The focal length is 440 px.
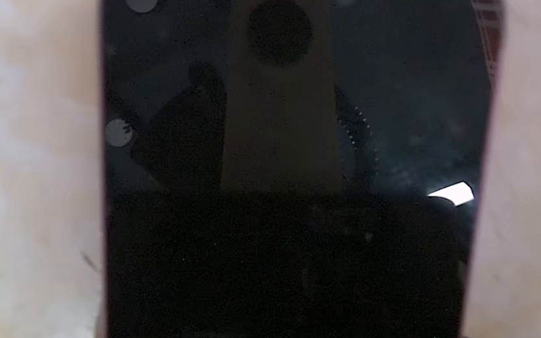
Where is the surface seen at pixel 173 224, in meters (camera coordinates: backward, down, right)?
(-0.081, 0.009, -0.018)

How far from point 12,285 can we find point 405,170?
0.09 m

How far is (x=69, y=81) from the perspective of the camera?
0.280ft

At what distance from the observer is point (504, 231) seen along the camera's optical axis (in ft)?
0.30

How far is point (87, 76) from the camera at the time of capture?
0.09 m

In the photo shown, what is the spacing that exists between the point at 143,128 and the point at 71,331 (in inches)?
2.00

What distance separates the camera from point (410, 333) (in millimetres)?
88

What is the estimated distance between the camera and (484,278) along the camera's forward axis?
0.311 feet

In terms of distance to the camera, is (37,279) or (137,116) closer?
(137,116)

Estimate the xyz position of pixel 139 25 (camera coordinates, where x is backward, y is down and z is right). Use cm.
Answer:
(-7.2, -2.3, -2.2)

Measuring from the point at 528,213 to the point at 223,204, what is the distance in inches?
2.45

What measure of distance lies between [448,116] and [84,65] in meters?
0.07

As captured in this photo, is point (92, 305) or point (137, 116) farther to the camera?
point (92, 305)

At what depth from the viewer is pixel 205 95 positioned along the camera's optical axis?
0.07 m

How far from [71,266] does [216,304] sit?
0.113 ft

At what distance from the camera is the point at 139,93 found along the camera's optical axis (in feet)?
0.25

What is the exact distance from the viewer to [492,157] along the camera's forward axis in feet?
0.29

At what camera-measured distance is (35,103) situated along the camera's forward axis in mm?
87

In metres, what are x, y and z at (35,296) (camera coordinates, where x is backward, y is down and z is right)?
(-0.097, 0.025, -0.051)
